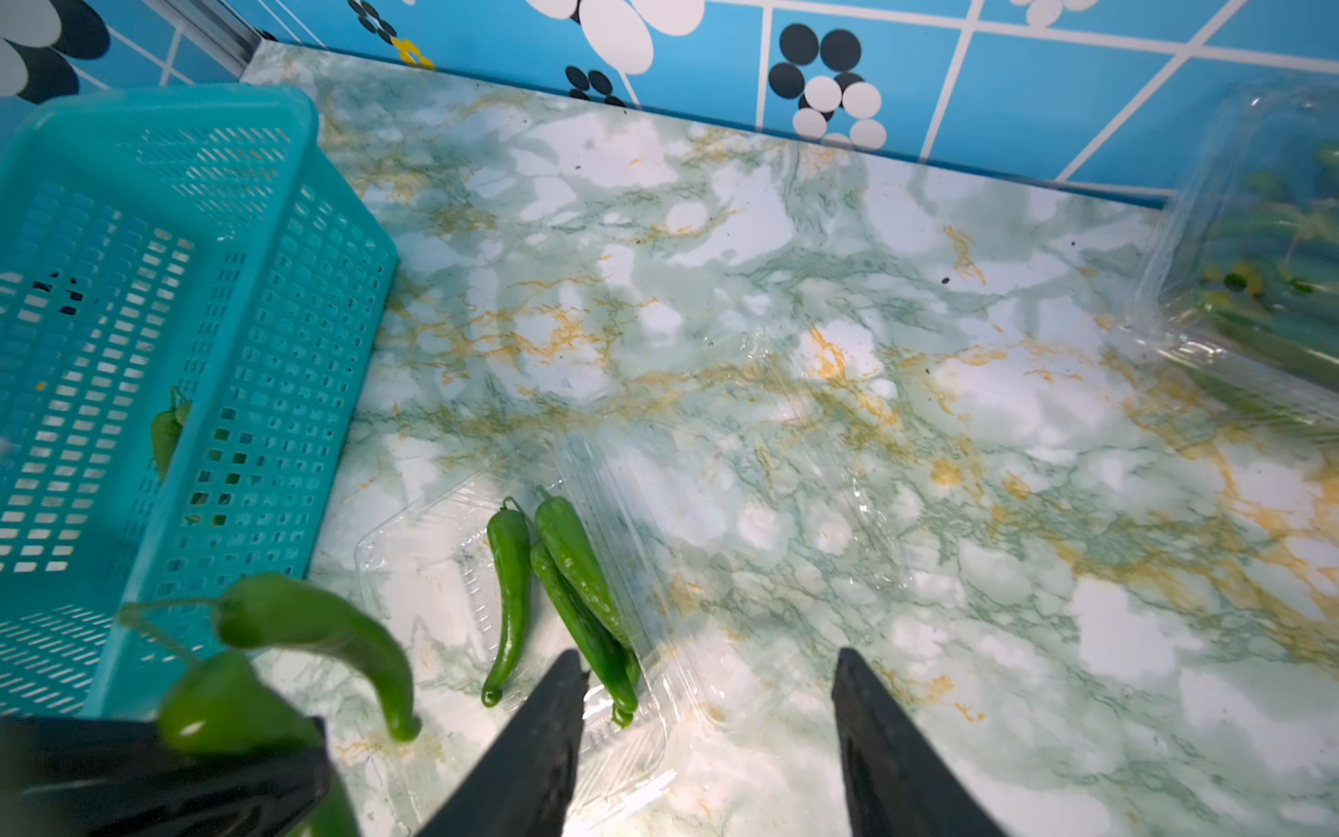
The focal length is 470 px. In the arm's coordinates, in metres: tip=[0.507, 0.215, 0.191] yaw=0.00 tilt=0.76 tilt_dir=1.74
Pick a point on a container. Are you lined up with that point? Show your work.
Container: pixel (1234, 306)
Spot straight below the gripper: (743, 601)
Error right in the image ≈ 0.227 m
Error up in the image ≈ 0.125 m
Image right, in the arm's axes = (cos(yaw), sin(yaw)) = (cos(0.00), sin(0.00)) = (1.000, 0.000)
Image up, in the arm's axes = (-sin(yaw), cos(yaw)) = (0.000, 1.000)
Move = error right * image right + error up * image up = 0.227 * (1.000, 0.000) + 0.125 * (0.000, 1.000) = (0.227, 0.125) m
Target = tip + move = (0.507, 0.215) + (0.227, 0.125) = (0.734, 0.340) m
Length of the move = sqrt(0.227^2 + 0.125^2) = 0.259 m
Lined up (within 0.02 m)? 0.259 >= 0.02, so no
